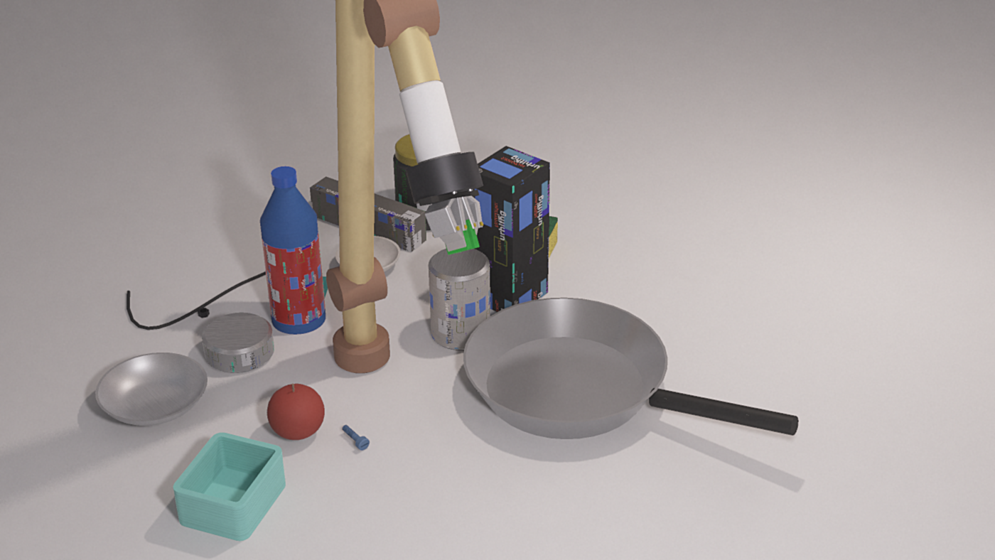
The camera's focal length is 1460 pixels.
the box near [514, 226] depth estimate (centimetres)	178
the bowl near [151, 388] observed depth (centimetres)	174
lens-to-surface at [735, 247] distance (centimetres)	199
